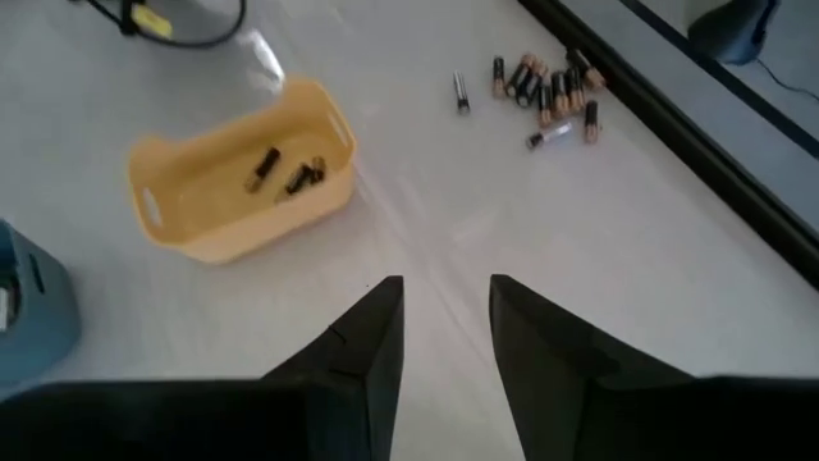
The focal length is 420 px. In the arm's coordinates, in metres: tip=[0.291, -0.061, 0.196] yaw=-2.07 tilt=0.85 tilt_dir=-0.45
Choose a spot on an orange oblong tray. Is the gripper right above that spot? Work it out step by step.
Orange oblong tray: at (243, 192)
Spot straight below the gripper: (439, 393)
Error right in the picture ≈ -0.159 m
Error up in the picture ≈ 0.155 m
Picture right, in the arm's axes = (cos(yaw), sin(yaw)) = (cos(-2.07), sin(-2.07)) = (-0.479, -0.878)
Picture up, in the arm's axes = (-sin(yaw), cos(yaw)) = (0.878, -0.479)
Move = error right × picture right + error up × picture up = -0.159 × (-0.479, -0.878) + 0.155 × (0.878, -0.479) = (0.212, 0.065) m
Goal = tip + move = (0.291, -0.061) + (0.212, 0.065) = (0.503, 0.004) m
Length of the move = √(0.212² + 0.065²) = 0.222 m
Lined up (within 0.02 m)? 0.222 ≥ 0.02, so no
